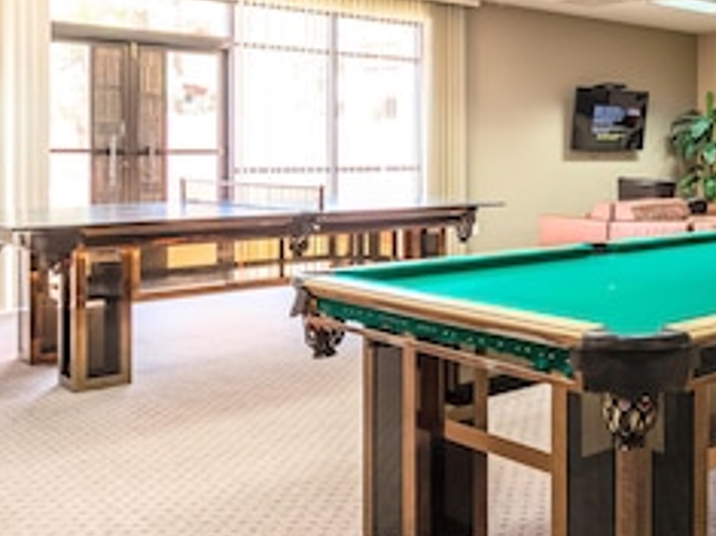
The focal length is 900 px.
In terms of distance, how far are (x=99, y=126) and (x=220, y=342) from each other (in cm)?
291

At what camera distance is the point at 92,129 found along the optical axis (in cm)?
803

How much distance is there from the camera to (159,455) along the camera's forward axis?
12.5 ft

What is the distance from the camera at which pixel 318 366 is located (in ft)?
16.9

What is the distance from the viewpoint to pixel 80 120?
801cm

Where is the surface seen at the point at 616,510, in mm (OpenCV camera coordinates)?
(567, 529, 1942)

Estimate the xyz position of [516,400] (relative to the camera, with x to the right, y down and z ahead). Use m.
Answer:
(0.75, 0.61, 4.22)

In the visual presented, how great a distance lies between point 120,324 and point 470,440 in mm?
2903

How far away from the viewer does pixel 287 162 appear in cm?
882

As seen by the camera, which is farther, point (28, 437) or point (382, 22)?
point (382, 22)

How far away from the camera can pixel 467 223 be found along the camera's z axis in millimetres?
6152

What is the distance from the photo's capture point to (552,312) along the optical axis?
6.77 feet

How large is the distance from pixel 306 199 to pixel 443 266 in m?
4.25

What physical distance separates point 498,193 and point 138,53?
12.6 ft

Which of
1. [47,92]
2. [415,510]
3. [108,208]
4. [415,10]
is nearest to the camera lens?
[415,510]

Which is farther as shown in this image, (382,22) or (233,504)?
(382,22)

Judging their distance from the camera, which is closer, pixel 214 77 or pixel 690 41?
pixel 214 77

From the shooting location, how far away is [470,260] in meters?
2.96

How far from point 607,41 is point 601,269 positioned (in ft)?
27.0

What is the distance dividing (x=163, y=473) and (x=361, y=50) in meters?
6.20

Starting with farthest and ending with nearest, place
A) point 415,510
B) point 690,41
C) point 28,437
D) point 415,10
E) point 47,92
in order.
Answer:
point 690,41 > point 415,10 > point 47,92 > point 28,437 > point 415,510

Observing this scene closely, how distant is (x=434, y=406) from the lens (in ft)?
8.36

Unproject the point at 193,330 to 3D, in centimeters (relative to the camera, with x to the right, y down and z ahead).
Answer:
(-99, 38, 644)
